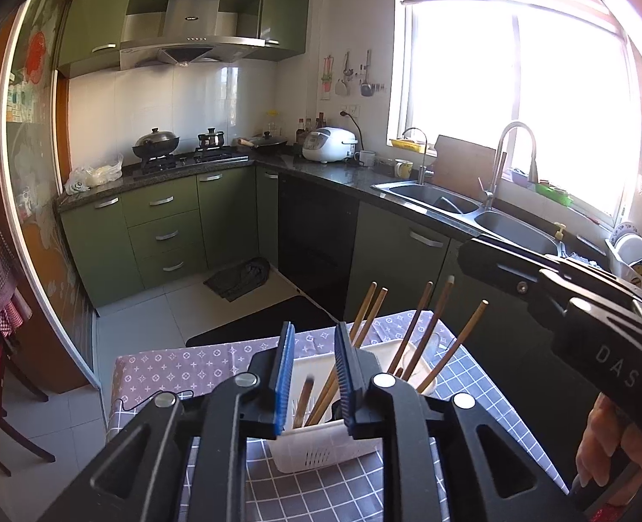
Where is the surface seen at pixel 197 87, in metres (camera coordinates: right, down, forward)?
(-0.917, -1.317, 1.493)

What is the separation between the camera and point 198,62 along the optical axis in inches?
54.44

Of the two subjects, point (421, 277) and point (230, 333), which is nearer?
point (421, 277)

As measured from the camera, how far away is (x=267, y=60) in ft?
5.628

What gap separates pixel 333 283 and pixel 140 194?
3.858 ft

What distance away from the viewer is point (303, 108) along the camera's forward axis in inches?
68.98

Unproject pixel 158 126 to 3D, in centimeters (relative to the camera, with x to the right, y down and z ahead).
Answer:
(-116.0, -98.3, 143.9)

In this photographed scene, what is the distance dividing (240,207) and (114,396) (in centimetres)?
150.5

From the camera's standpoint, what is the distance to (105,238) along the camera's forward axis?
111.3cm

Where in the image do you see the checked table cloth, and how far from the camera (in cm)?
(179,371), 33.7 cm

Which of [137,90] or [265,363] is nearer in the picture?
[265,363]

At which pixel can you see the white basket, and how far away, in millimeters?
(316, 452), 194 millimeters

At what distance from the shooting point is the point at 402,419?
0.061 m

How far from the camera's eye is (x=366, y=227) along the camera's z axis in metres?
1.027

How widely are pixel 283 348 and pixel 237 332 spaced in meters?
1.370

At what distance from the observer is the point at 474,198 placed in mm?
1049

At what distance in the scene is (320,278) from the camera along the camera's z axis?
55.10 inches

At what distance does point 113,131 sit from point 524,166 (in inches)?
97.82

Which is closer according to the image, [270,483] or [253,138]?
[270,483]
